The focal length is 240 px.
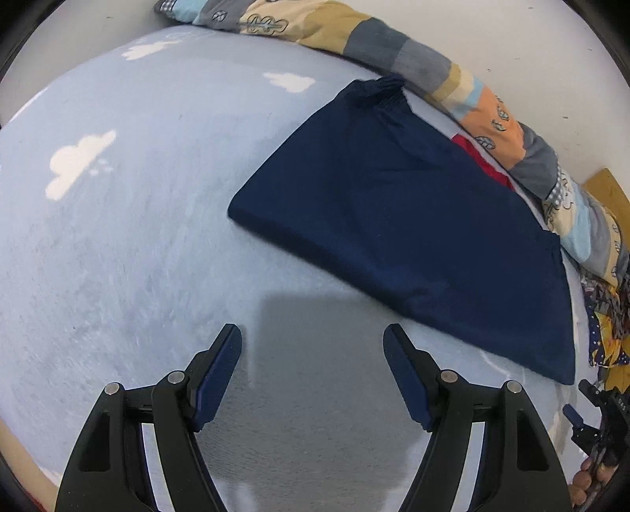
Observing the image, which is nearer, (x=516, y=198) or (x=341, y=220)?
(x=341, y=220)

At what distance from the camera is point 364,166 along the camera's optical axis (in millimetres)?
190

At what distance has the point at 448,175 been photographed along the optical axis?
0.252m

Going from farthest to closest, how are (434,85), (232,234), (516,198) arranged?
1. (434,85)
2. (516,198)
3. (232,234)

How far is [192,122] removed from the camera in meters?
0.190

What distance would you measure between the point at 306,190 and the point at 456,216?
6.62 inches

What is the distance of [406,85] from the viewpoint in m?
0.414

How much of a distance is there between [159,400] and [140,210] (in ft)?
0.451

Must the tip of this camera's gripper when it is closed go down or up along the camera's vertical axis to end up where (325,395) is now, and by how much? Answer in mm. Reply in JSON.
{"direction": "down", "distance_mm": 41}

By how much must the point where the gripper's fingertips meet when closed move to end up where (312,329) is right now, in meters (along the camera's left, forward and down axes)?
(0.000, 0.010, 0.004)

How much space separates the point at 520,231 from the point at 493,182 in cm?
9.2

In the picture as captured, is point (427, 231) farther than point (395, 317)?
Yes

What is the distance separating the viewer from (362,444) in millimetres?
116

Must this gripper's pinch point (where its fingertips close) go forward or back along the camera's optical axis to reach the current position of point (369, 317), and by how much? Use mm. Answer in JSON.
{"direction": "forward", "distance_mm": 24}

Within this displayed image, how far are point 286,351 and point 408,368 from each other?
72 millimetres

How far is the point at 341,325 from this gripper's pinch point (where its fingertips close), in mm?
25

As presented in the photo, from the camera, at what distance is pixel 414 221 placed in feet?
0.621

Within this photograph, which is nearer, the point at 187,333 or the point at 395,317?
the point at 187,333

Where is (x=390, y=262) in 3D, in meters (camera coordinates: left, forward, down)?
(-0.053, 0.162, -0.001)

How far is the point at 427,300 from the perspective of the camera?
16.2 centimetres

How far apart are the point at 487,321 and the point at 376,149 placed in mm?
194

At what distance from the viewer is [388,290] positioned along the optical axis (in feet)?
0.502

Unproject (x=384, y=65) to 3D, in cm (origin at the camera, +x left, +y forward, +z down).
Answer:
(-15.5, 38.5, -43.8)

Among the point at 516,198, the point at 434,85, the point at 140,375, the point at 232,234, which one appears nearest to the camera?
the point at 140,375

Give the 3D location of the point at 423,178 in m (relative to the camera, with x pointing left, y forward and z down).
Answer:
(-0.116, 0.225, -0.089)

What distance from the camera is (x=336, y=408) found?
0.404 ft

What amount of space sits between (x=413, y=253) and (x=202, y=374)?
6.33 inches
